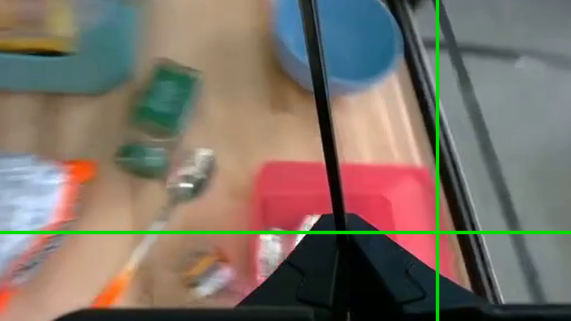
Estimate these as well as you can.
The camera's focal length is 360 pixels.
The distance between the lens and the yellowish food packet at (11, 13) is 309 mm.
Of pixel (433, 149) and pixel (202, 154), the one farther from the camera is pixel (433, 149).
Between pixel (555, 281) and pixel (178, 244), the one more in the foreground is pixel (178, 244).
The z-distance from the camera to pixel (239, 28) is 445 mm.
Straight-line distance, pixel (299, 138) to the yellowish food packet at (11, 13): 272 mm.
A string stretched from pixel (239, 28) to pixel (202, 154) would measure 185 mm.
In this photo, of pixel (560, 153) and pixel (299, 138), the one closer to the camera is pixel (299, 138).
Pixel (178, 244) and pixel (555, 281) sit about 1945 mm from each other.
